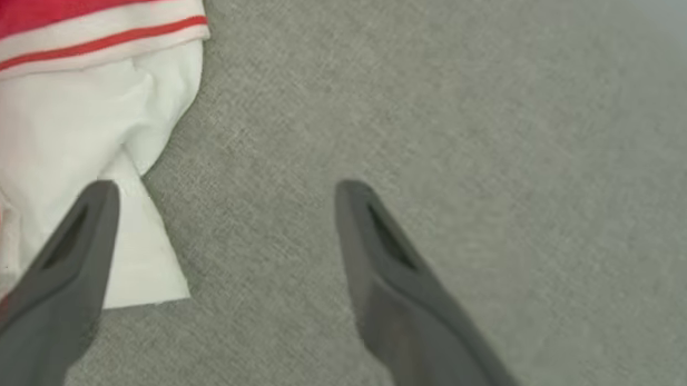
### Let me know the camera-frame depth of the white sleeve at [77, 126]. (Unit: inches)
6.7

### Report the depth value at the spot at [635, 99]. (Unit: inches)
11.7

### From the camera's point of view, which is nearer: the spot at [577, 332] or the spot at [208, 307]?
spot at [208, 307]

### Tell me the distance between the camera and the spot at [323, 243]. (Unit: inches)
8.6

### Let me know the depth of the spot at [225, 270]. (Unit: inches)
8.0

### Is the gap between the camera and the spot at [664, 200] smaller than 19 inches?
Yep.

